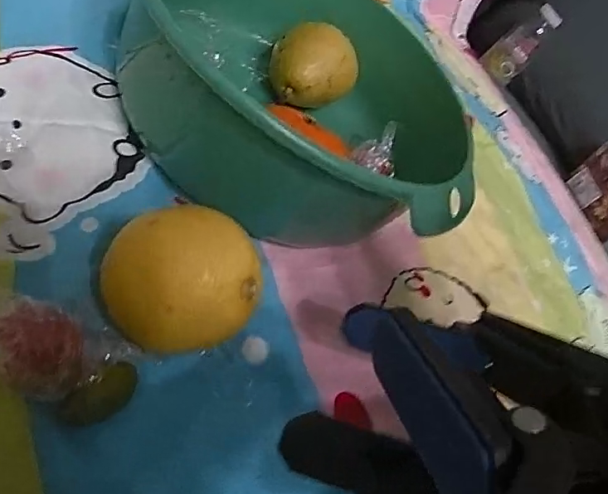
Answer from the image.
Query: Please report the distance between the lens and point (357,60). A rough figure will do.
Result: Maybe 34 centimeters.
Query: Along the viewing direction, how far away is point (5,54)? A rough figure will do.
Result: It's roughly 21 centimeters from the lens.
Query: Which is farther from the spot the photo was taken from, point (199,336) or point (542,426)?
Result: Point (199,336) lies farther out.
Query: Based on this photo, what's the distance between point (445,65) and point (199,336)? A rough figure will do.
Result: The distance is about 56 centimeters.
